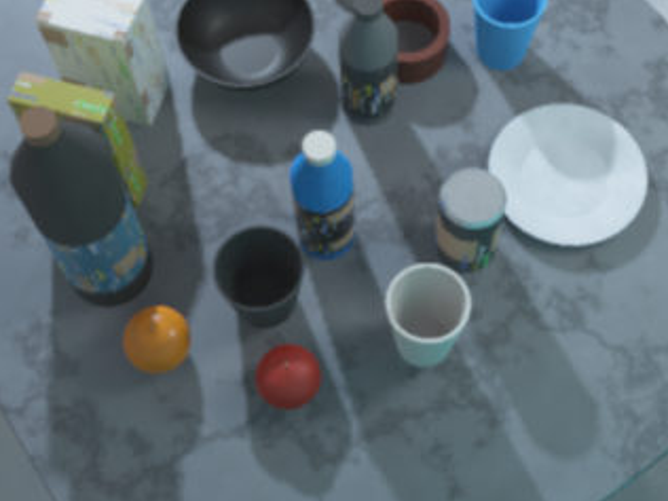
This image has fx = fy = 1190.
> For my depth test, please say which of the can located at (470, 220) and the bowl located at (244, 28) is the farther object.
The bowl.
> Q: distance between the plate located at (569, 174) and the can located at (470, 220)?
20 cm.
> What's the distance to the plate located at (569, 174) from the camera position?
130 cm.
